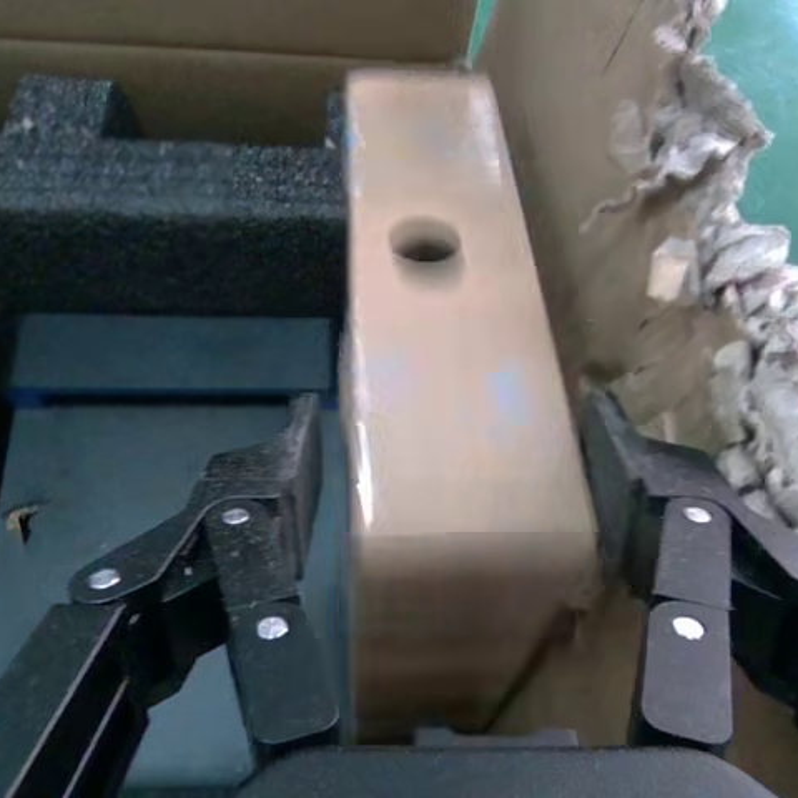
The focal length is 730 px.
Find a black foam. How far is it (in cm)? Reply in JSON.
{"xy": [55, 216], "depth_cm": 30.4}
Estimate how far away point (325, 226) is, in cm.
33.0
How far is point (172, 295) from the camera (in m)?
0.36
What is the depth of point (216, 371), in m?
0.37
